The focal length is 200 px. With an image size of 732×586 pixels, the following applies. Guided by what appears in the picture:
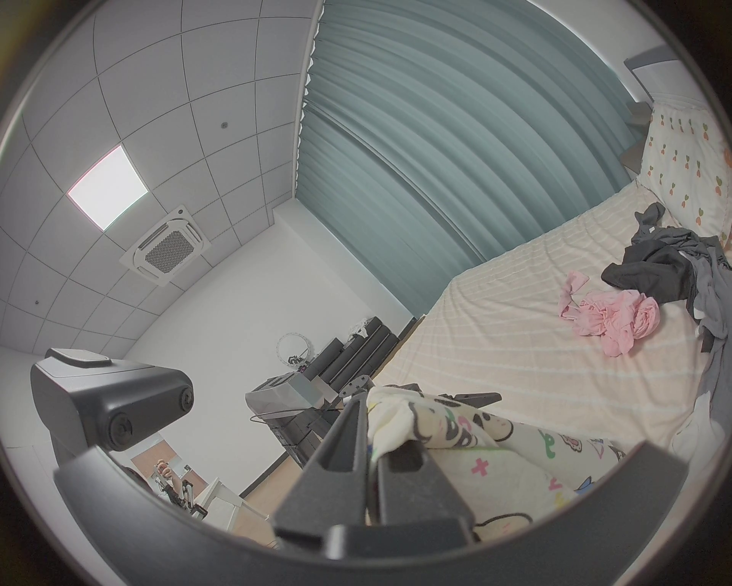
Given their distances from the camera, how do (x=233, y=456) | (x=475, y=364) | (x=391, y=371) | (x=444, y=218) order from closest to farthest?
(x=475, y=364) → (x=391, y=371) → (x=444, y=218) → (x=233, y=456)

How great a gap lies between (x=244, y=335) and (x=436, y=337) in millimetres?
2753

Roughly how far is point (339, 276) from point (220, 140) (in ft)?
7.552

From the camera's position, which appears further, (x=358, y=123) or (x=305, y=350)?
(x=305, y=350)

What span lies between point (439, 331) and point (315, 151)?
7.983ft

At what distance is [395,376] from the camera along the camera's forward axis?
1199 millimetres

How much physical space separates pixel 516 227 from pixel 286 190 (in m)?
3.131

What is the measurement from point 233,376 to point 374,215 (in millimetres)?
3021

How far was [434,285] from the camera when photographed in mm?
2317

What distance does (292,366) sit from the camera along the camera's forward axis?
269.4 centimetres

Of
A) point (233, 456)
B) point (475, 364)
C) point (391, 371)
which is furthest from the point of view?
point (233, 456)

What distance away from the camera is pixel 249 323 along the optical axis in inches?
108.10

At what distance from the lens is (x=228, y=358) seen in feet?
8.350

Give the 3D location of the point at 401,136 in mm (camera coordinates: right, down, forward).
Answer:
(305, -1292, 1345)

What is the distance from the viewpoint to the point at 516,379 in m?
0.495

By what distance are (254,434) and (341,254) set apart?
3.120 meters

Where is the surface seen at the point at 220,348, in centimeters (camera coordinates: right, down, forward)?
(-220.1, 84.1, 255.0)

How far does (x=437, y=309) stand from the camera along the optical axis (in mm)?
1540

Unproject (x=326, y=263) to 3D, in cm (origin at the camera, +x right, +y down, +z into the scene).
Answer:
(-58.4, -45.2, 300.4)

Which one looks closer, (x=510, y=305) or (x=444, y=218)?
(x=510, y=305)

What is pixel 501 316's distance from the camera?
31.58 inches

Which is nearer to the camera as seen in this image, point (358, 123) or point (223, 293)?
point (358, 123)

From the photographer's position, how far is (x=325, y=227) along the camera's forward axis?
312.8 cm
